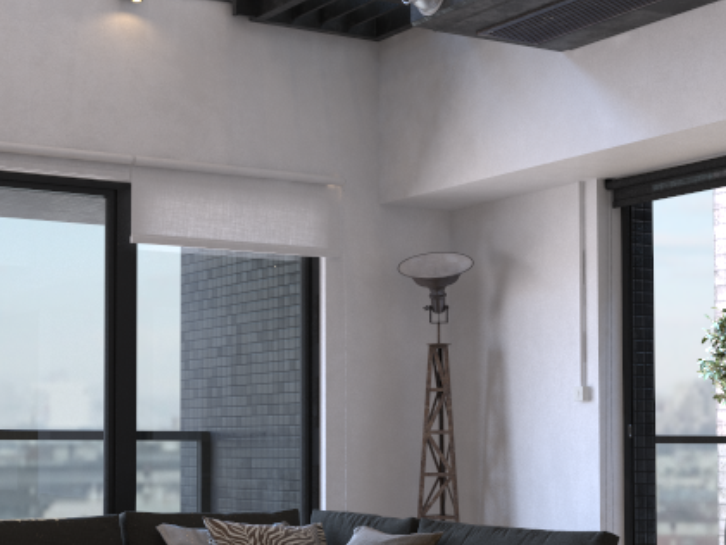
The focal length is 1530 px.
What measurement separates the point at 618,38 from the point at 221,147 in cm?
176

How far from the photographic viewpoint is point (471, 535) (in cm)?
517

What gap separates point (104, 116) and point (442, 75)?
4.81ft

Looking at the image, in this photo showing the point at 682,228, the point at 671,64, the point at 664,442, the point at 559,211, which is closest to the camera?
the point at 671,64

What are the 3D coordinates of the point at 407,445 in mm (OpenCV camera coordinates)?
(203, 791, 6975)

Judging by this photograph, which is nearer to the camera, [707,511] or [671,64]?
[671,64]

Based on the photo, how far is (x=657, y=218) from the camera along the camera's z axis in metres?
44.9

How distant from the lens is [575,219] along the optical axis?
6511mm

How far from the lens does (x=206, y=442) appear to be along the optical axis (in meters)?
6.49

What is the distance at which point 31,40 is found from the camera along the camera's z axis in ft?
20.1

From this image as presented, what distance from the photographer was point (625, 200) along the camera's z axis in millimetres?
6371

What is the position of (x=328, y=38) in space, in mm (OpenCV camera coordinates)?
(-160, -1043, 6947)

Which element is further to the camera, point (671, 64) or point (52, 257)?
point (52, 257)

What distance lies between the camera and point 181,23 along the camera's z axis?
6.53 m

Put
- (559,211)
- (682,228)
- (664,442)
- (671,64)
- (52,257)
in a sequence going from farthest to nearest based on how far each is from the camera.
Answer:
(682,228)
(664,442)
(559,211)
(52,257)
(671,64)

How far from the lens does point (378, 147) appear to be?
277 inches

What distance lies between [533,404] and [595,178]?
1.00 m

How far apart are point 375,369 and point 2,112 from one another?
2034 mm

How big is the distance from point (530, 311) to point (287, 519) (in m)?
1.47

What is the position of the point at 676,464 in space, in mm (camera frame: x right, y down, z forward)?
(1898, 1173, 9428)

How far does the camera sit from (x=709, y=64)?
17.7ft

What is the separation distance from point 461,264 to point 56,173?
1845mm

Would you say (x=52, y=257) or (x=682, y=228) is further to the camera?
(x=682, y=228)
